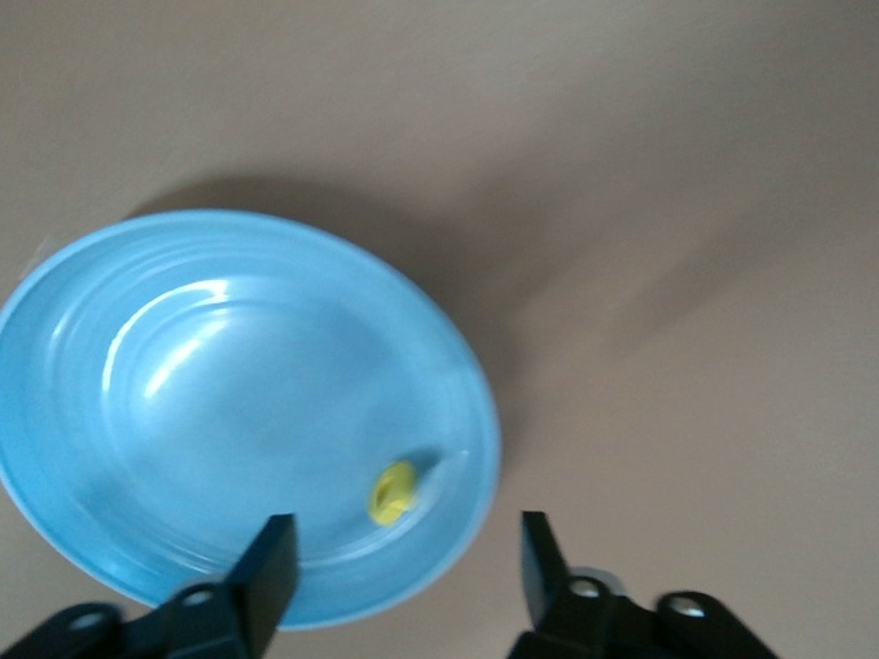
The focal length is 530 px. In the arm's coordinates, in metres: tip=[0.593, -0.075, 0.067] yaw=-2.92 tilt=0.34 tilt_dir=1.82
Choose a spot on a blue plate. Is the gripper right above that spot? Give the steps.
Blue plate: at (214, 371)
Spot straight below the gripper: (416, 416)
Offset right in the picture ≈ -0.082 m
Offset up in the picture ≈ 0.024 m
Picture right, in the arm's axes = (cos(yaw), sin(yaw)) = (cos(-2.92), sin(-2.92)) = (-0.976, -0.220)
Picture up, in the arm's axes = (-sin(yaw), cos(yaw)) = (0.220, -0.976)
Move = offset right · picture right + offset up · picture up = -0.082 · (-0.976, -0.220) + 0.024 · (0.220, -0.976) = (0.085, -0.005) m
New position = tip + move = (0.593, -0.075) + (0.085, -0.005) = (0.678, -0.080) m
Length of the move = √(0.085² + (-0.005)²) = 0.085 m
Lined up (within 0.02 m)? 0.085 ≥ 0.02, so no
